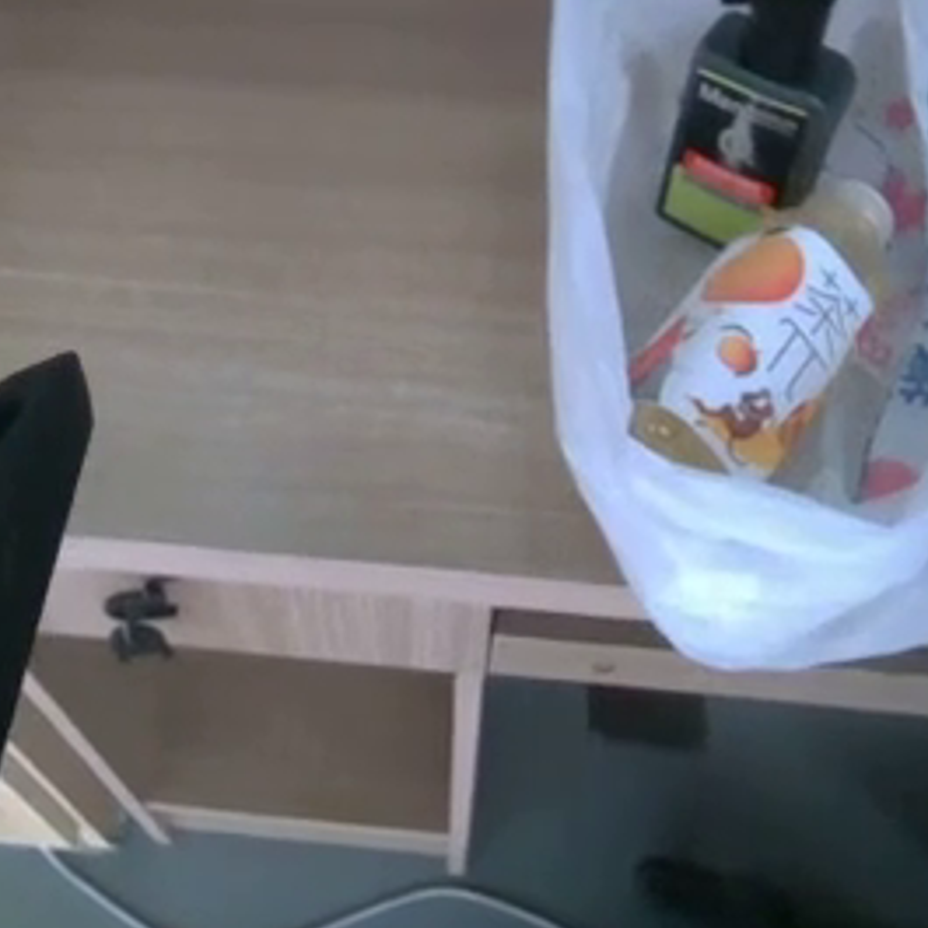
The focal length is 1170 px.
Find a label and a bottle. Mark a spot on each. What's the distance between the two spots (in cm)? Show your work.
Label: pixel (737, 145), depth ≈ 47.2 cm
Bottle: pixel (775, 82), depth ≈ 44.5 cm
Offset in the image plane ≈ 1.9 cm
Depth offset = 47.2 - 44.5 = 2.7 cm
Total distance = √(offset in the image plane² + depth offset²) = √(1.9² + 2.7²) = 3.3 cm
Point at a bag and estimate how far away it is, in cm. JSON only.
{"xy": [782, 576], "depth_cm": 36.5}
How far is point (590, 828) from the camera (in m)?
1.035
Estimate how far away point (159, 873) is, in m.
1.015
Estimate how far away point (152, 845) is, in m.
1.027
